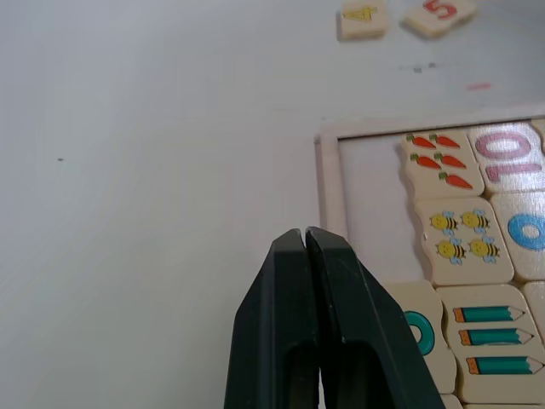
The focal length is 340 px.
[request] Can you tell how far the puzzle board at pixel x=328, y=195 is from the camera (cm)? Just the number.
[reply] 15.2
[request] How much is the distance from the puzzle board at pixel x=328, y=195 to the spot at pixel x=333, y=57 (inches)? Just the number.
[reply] 4.0
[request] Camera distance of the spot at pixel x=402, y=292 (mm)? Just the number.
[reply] 122
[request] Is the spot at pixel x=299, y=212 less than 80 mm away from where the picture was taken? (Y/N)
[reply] N
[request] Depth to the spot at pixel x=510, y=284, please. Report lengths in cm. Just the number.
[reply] 11.6
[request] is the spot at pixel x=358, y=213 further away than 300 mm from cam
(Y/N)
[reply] N
